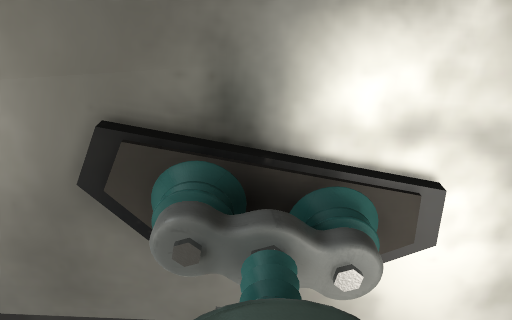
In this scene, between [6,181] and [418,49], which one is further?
[6,181]

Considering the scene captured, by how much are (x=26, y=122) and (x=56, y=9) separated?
1.56 inches

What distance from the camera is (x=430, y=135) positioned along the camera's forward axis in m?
0.128

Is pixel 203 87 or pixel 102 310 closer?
pixel 203 87

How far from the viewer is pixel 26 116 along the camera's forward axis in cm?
12.5

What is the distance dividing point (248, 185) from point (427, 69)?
0.224 ft

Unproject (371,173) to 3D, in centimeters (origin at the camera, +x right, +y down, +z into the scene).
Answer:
(4.0, 0.5, 13.1)

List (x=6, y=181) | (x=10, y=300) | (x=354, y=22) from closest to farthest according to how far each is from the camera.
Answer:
1. (x=354, y=22)
2. (x=6, y=181)
3. (x=10, y=300)

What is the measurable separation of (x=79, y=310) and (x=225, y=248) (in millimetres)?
97

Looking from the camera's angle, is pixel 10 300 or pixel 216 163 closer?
pixel 216 163

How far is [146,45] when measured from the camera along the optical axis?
0.115m

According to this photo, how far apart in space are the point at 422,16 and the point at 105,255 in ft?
0.465

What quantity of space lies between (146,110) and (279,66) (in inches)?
1.80

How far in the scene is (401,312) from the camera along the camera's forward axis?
0.541 feet

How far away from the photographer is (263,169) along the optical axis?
12.5 centimetres

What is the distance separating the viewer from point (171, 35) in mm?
114

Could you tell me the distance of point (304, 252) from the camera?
10.9cm

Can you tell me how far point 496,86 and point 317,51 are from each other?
0.059 m

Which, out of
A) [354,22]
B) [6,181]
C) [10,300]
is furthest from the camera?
[10,300]

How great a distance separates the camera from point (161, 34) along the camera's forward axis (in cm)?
11.4

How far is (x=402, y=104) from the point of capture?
12.4 centimetres

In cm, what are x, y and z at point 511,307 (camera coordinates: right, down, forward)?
(11.1, 6.4, 16.4)

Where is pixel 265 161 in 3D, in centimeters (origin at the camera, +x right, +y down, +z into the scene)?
(0.3, 0.1, 12.6)
